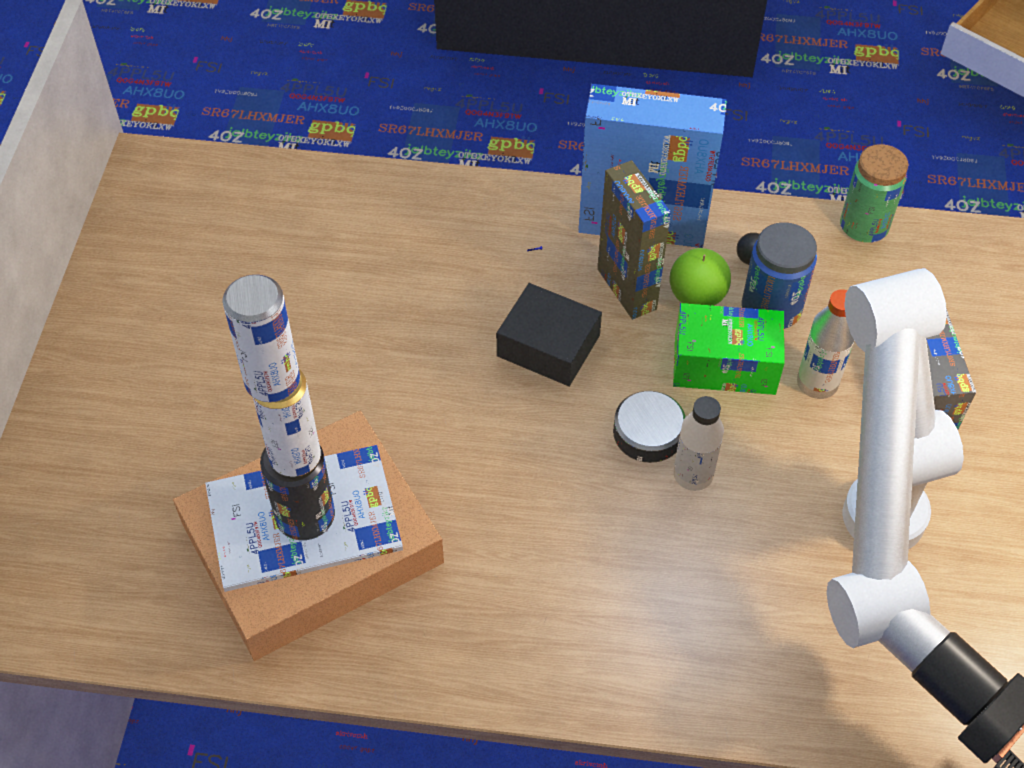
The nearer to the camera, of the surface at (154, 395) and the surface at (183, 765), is the surface at (154, 395).
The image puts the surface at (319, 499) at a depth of five feet.
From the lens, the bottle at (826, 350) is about five feet away.
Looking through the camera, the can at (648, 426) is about six feet away.
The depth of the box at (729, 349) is six feet.
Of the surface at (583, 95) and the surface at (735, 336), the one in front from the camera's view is the surface at (735, 336).
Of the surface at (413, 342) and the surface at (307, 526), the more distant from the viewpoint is the surface at (413, 342).
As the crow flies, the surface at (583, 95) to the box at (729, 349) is five feet.
